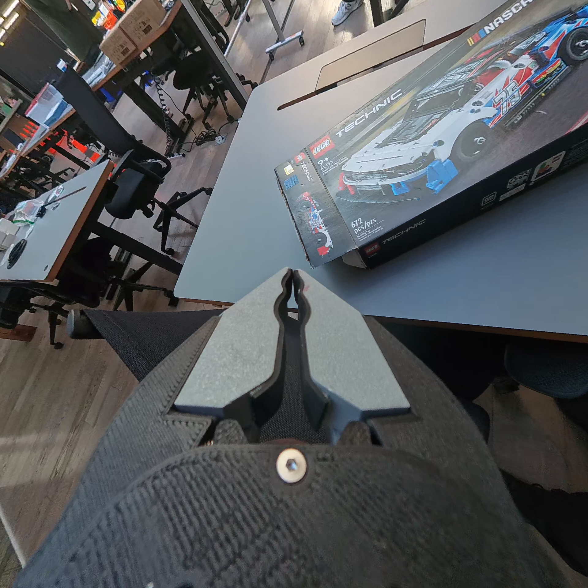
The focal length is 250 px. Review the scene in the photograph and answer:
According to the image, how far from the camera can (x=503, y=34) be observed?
1.137 feet

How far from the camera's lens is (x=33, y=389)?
8.373 feet

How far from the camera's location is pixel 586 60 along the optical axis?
28.1cm

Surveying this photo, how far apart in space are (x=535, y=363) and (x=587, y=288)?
0.128 metres

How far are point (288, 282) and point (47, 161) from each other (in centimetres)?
699.1

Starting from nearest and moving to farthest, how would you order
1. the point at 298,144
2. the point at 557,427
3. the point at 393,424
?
the point at 393,424, the point at 298,144, the point at 557,427

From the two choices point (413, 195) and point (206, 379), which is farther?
point (413, 195)

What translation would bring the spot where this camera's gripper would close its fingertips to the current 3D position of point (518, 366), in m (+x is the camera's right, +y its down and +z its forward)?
(0.318, 0.117, 0.197)

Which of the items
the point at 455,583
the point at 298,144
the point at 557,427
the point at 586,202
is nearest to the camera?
the point at 455,583

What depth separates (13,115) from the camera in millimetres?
3589

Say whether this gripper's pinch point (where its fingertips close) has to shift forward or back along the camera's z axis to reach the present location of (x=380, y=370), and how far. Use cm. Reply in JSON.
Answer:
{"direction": "back", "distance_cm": 7.8}

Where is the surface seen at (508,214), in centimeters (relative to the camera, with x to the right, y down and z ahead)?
(28.2, -10.5, 32.5)

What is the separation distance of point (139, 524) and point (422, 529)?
48 millimetres

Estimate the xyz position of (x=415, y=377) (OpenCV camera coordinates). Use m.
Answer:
(0.036, 0.024, 0.072)

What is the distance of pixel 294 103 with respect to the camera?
0.690 meters

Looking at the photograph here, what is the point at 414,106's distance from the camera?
380 mm

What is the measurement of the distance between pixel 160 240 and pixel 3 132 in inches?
147.69

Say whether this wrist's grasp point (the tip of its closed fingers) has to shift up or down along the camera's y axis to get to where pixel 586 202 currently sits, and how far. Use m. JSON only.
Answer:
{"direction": "up", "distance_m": 0.093}

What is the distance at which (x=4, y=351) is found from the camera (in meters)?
3.355

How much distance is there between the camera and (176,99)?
3.300 m

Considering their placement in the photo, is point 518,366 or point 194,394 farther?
point 518,366

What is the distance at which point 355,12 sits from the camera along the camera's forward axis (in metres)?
2.097

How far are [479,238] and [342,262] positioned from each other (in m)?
0.190

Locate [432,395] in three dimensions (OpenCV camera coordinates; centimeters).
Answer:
(3.8, 2.8, 6.8)

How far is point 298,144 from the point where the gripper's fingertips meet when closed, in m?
0.572

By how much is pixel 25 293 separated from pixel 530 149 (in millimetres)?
3351

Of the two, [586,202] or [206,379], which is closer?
[206,379]
